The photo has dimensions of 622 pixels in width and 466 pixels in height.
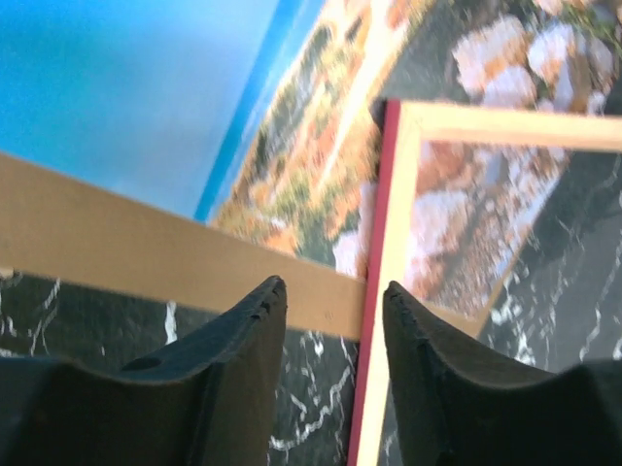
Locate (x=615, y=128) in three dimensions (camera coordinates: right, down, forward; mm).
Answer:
(181, -62, 235)

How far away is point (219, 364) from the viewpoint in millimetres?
75

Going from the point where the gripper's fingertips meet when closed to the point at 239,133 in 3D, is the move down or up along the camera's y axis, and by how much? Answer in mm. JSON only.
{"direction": "up", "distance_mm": 71}

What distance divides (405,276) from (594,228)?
14.7cm

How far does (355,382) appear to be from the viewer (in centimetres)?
29.0

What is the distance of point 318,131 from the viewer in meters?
0.227

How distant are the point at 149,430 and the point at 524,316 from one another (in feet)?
1.014

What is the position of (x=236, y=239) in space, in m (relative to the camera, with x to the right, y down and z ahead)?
(-0.041, 0.004, 0.239)

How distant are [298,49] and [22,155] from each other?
0.142m

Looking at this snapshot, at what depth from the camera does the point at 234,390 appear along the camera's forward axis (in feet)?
0.243

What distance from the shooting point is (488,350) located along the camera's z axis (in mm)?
83

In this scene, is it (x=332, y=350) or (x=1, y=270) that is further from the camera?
(x=332, y=350)

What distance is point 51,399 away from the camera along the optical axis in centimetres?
3.4

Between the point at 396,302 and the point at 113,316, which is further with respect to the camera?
the point at 113,316

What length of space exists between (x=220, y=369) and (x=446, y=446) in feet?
0.125

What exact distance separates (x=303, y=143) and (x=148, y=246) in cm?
10.1

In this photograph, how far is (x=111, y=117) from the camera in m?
0.209

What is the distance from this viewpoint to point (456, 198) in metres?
0.254

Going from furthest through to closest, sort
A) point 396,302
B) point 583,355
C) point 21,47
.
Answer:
point 583,355, point 21,47, point 396,302

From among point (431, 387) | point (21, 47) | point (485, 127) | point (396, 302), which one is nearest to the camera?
point (431, 387)

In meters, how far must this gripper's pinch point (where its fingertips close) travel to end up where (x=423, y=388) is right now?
0.078

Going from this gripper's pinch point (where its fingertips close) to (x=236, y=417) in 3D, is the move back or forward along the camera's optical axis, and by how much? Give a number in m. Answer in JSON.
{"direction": "back", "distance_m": 0.074}

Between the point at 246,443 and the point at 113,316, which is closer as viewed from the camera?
the point at 246,443

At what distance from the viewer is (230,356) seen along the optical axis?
0.261 feet

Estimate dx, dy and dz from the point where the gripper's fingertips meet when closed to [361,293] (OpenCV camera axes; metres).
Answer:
(0.024, 0.019, 0.115)

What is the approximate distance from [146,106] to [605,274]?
33.1 centimetres

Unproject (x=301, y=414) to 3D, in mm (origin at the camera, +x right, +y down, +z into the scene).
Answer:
(-6, 126, 291)
